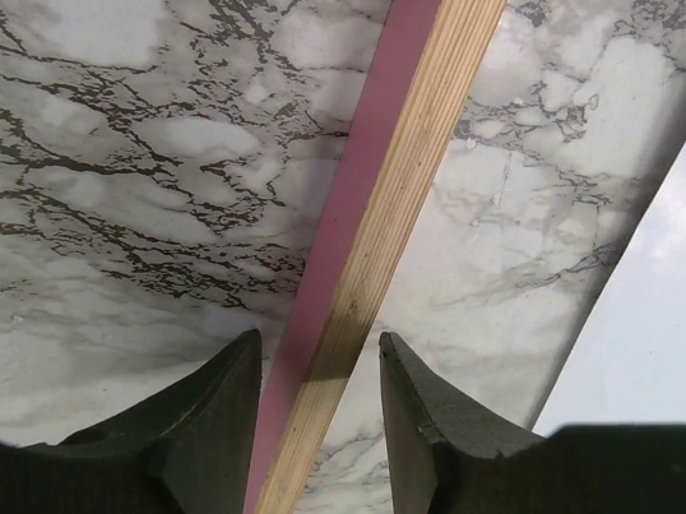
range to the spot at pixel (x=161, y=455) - 6.6 centimetres
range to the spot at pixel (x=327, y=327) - 13.3 centimetres
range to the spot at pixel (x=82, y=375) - 13.4 centimetres
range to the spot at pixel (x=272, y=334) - 15.2 centimetres
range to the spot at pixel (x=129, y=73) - 10.4 centimetres
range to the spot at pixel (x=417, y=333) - 17.7 centimetres
